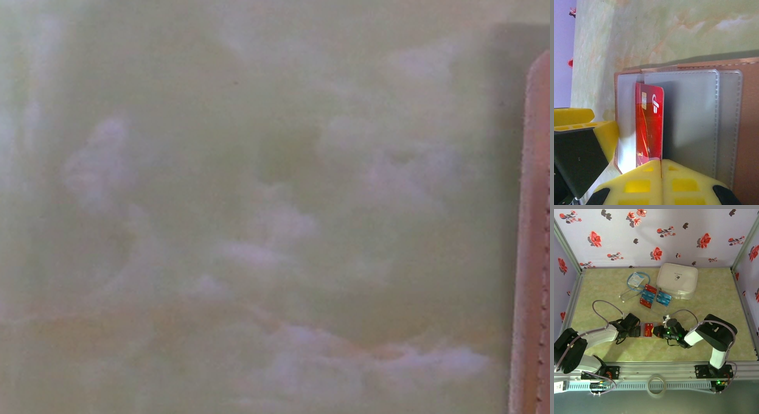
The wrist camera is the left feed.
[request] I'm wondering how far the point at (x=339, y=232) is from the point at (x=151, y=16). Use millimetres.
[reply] Roughly 47 millimetres.
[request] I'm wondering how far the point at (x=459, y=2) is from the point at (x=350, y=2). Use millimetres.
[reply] Roughly 18 millimetres.
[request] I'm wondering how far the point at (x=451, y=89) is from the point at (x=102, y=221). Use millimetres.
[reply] Roughly 61 millimetres.
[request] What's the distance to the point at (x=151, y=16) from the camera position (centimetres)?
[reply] About 10.1 centimetres.
